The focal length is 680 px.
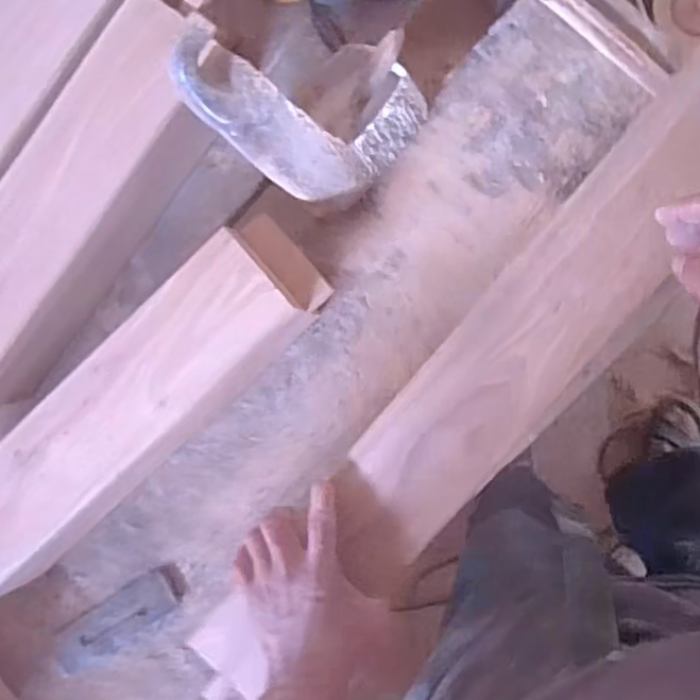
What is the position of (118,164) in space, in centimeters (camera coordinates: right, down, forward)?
(-21.2, -17.2, 63.1)

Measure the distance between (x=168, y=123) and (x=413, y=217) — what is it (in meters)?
0.245

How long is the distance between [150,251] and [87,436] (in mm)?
203

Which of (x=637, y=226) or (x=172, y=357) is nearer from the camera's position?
(x=637, y=226)

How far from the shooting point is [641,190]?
52.6 cm

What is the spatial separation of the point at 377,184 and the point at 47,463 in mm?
405

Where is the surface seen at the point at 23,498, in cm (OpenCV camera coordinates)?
(-29.8, 13.6, 64.2)

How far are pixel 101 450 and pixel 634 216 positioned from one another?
0.497 meters

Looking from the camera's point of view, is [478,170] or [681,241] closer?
[681,241]

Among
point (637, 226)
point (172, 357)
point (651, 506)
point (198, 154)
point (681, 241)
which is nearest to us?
point (681, 241)

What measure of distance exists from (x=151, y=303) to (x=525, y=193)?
36.3 centimetres

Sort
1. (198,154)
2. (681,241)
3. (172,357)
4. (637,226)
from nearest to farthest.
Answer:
(681,241) < (637,226) < (172,357) < (198,154)

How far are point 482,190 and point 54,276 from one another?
0.411 m

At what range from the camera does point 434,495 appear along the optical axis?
21.90 inches

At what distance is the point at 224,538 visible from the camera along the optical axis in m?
0.715

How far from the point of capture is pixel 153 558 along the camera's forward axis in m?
0.724

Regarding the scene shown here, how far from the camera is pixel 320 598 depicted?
1.741 feet

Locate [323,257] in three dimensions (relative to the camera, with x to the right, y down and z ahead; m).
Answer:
(-0.026, -0.094, 0.683)

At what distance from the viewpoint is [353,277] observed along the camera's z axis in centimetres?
67.6

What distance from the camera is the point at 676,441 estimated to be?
47.67 inches

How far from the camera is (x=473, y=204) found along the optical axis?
25.78 inches

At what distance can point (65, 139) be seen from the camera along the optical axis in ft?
2.051

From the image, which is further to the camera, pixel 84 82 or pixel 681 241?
pixel 84 82
